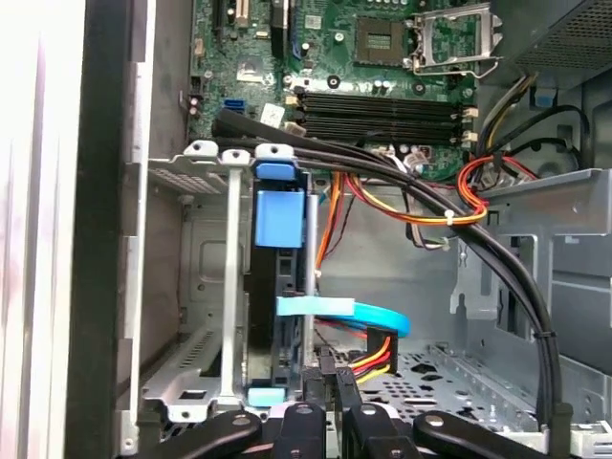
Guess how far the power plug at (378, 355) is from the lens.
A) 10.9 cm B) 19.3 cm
B) 19.3 cm
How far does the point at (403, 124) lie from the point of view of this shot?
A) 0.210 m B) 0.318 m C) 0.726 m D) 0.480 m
B) 0.318 m
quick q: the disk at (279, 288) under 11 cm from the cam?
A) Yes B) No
B) No
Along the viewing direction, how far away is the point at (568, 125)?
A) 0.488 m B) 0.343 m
B) 0.343 m
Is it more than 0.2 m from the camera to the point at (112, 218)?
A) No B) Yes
A) No
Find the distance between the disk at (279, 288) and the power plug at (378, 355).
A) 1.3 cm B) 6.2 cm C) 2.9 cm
B) 6.2 cm
